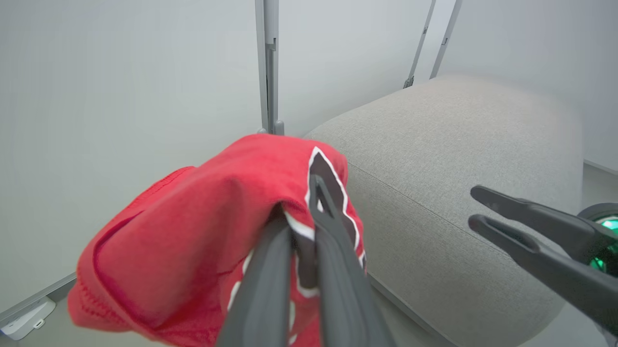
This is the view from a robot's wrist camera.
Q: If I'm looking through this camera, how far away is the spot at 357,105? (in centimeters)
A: About 114.7 centimeters.
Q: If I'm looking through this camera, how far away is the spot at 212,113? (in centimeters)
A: About 61.2 centimeters.
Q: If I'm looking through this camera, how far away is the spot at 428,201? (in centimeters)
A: About 39.1 centimeters.
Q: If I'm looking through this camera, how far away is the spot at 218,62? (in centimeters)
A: About 56.4 centimeters.
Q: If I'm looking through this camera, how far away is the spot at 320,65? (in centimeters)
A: About 82.9 centimeters.
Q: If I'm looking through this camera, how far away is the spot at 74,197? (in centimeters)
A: About 46.2 centimeters.
